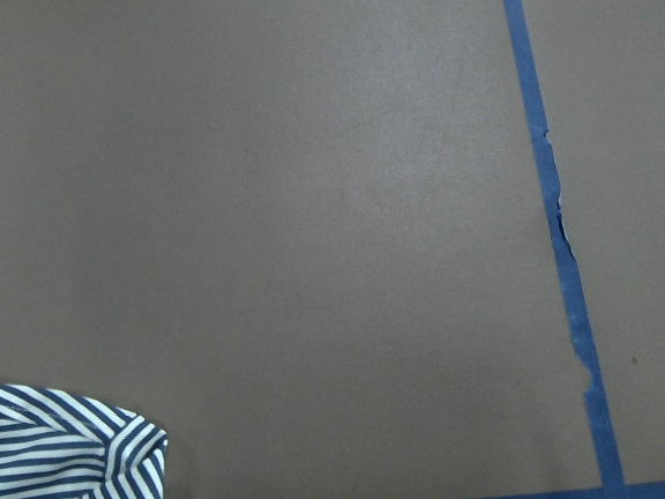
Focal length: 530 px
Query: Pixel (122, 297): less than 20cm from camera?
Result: no
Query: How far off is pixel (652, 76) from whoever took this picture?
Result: roughly 29.2cm
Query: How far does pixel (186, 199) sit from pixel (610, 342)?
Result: roughly 22.2cm
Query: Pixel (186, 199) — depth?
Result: roughly 28.2cm
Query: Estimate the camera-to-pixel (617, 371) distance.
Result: roughly 25.1cm
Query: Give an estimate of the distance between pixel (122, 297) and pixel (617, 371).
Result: roughly 24.2cm
